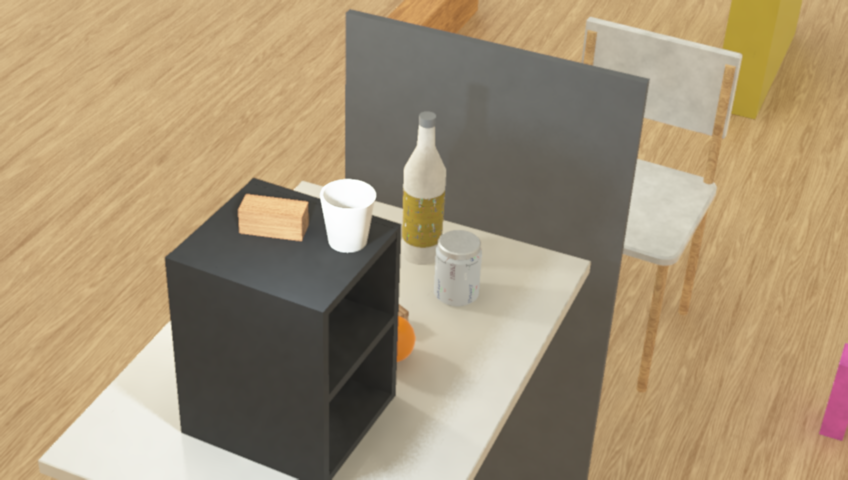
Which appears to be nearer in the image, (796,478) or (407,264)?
(407,264)

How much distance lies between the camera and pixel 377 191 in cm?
295.1

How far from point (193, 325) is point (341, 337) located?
228mm

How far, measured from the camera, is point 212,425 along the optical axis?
2.082 meters

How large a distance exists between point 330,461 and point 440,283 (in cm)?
45.4

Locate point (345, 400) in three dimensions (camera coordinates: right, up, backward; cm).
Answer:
(-12.8, -26.1, -218.2)

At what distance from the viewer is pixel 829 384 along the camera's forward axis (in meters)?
3.710

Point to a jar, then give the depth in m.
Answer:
(457, 268), 2.358 m

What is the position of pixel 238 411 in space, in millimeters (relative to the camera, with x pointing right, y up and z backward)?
(-281, -260, -2035)

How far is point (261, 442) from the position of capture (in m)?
2.050

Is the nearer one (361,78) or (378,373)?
(378,373)

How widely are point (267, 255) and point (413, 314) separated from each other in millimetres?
510

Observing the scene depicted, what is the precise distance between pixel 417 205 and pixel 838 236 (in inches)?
90.03

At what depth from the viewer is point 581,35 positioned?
5355 millimetres

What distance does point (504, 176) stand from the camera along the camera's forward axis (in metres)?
2.790

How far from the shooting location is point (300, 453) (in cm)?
202.1

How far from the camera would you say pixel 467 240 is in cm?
237.7

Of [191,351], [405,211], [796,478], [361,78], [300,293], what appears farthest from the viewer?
[796,478]

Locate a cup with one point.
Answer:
[347, 213]
